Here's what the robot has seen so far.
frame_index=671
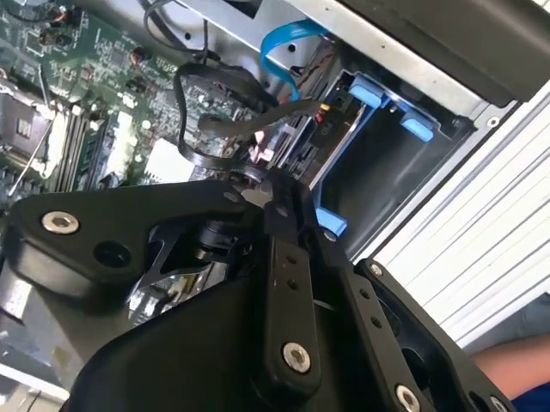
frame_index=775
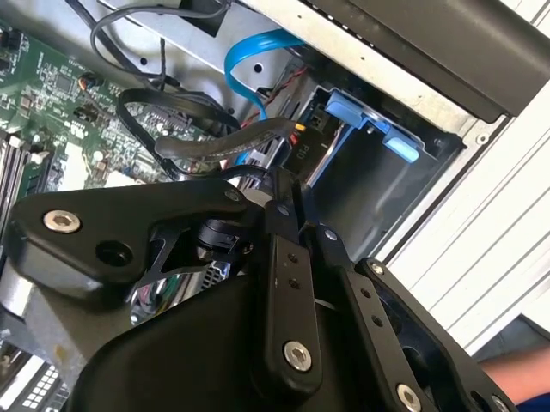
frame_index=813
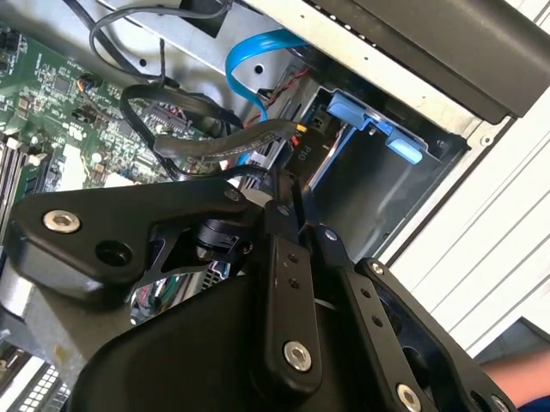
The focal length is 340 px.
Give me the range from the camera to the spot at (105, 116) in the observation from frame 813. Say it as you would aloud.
Twenty-nine centimetres.
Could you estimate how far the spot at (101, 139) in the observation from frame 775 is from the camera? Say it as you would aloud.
Thirty centimetres.
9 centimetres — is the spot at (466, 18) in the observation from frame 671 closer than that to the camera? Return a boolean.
False
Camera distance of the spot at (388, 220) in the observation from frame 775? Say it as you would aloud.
Eighteen centimetres.
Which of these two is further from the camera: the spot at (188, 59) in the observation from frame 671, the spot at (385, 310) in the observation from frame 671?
The spot at (188, 59) in the observation from frame 671.
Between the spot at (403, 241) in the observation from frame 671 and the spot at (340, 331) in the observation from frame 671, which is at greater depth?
The spot at (403, 241) in the observation from frame 671.
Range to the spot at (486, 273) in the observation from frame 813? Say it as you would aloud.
Thirty-six centimetres.
